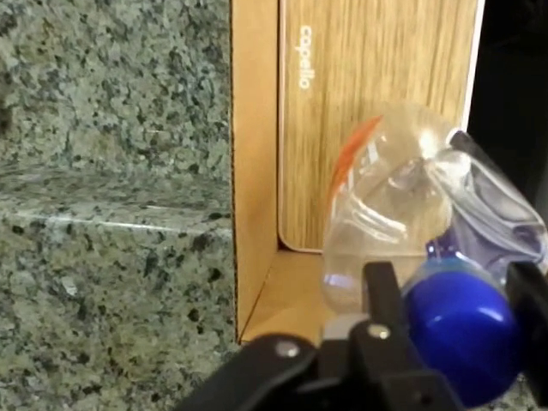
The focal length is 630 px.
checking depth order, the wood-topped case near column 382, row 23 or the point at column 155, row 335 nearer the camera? The wood-topped case near column 382, row 23 is in front.
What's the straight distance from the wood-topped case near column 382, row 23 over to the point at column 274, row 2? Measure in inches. It comes to 2.0 in.
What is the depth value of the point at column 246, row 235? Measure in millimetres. Roughly 265 mm.
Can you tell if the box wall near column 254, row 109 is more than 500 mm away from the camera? no
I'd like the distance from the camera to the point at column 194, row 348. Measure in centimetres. 44.0 cm.
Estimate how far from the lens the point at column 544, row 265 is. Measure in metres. Roughly 0.182 m from the viewpoint.
